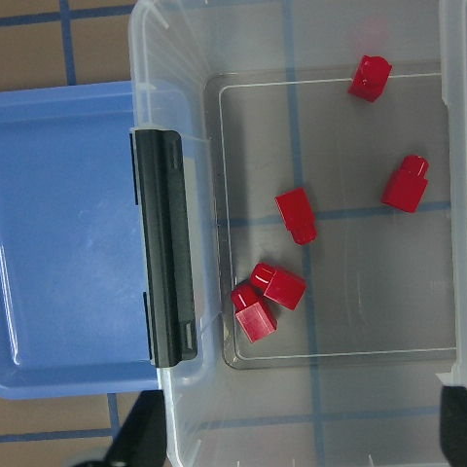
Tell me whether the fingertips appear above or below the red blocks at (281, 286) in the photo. below
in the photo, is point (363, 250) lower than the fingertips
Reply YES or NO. NO
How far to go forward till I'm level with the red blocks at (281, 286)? 12.2 inches
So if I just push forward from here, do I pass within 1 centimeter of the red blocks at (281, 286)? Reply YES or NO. NO
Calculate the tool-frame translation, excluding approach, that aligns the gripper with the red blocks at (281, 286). 0.2 inches right and 1.2 inches down
